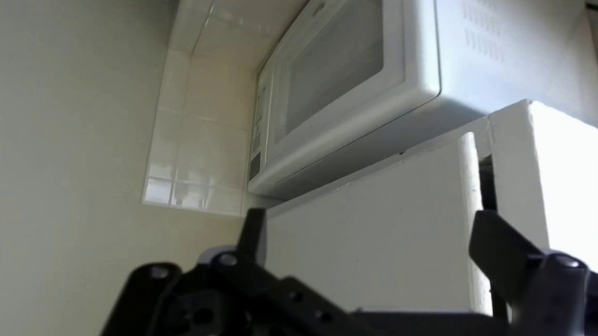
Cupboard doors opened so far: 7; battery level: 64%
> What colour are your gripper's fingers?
Your gripper's fingers are black.
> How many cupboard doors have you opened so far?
7 cupboard doors
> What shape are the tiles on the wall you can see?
Square or rectangular
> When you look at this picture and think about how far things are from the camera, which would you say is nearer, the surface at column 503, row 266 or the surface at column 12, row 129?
the surface at column 503, row 266
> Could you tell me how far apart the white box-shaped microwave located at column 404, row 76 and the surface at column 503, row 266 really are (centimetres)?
31.9 cm
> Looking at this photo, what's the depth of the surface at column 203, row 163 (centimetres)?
83.7 cm
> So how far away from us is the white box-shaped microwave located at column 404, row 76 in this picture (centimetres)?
42.2 cm
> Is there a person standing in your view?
No, there is no person in view.
